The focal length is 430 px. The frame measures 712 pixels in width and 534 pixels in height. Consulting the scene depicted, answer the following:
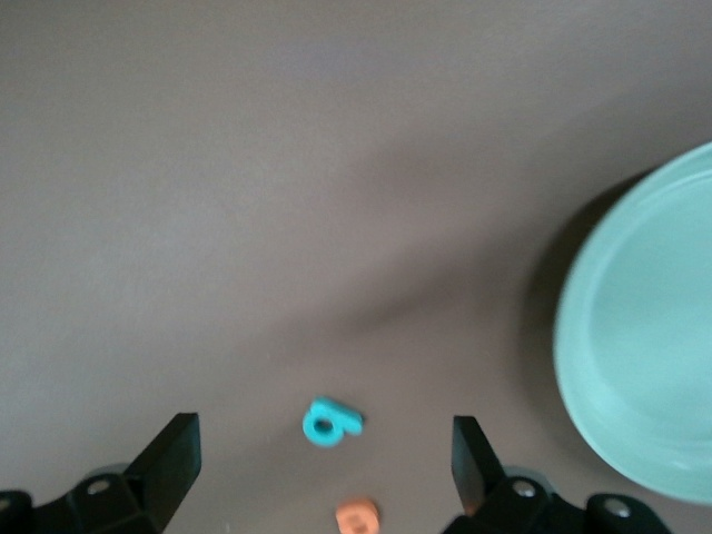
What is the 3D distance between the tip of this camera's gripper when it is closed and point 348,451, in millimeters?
109

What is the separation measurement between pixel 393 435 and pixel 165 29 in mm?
254

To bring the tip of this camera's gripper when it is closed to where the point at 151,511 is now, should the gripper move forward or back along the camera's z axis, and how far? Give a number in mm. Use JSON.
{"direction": "back", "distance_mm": 49}

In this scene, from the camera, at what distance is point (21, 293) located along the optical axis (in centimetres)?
24.6

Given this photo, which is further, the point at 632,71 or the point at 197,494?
the point at 197,494

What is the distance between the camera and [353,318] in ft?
0.799

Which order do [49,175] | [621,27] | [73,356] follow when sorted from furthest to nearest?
[73,356]
[49,175]
[621,27]

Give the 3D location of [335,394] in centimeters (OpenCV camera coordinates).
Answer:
(-1.4, 7.4, 25.3)

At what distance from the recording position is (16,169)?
0.232 meters

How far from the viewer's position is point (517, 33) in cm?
21.1

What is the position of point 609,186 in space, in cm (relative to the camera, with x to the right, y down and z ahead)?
(13.1, -4.3, 22.4)

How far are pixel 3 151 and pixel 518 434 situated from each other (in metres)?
0.330

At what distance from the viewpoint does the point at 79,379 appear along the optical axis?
0.256 metres

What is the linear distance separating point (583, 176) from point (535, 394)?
12.5cm

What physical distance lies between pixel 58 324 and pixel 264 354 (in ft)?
0.401

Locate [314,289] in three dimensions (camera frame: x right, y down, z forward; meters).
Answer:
(-0.025, 0.012, 0.241)

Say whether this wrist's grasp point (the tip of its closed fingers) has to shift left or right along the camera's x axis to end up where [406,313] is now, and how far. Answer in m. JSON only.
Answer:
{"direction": "right", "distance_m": 0.038}

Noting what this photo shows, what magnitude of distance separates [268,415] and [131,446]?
3.54 inches

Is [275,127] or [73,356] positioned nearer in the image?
[275,127]

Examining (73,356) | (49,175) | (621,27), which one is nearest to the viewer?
(621,27)

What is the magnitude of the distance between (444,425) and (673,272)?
152mm

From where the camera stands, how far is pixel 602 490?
0.856 ft

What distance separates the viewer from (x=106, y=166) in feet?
0.754

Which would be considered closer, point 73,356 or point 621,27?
point 621,27

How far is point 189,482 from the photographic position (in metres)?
0.141

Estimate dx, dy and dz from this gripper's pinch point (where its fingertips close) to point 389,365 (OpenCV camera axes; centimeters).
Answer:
(2.9, -0.4, 8.5)

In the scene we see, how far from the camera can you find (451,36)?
0.212 meters
